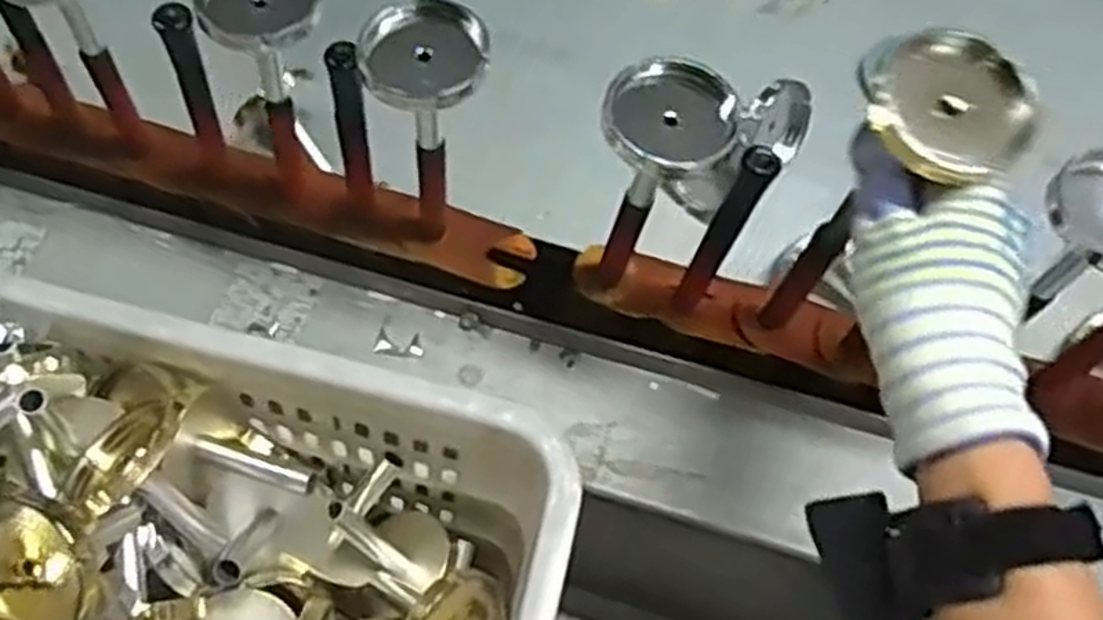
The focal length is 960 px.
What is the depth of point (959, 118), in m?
0.379
